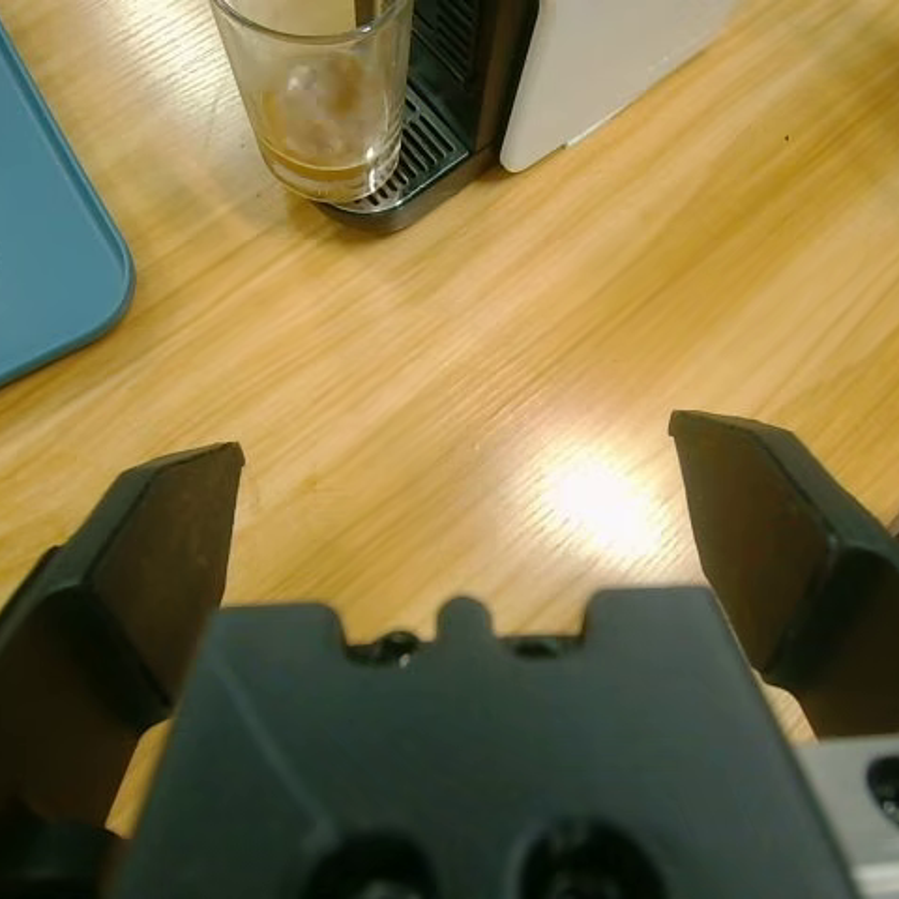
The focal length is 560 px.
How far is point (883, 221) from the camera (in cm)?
32.9
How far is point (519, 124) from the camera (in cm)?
25.7
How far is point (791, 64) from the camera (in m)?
0.341
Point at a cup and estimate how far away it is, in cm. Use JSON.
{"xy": [317, 64], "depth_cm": 18.5}
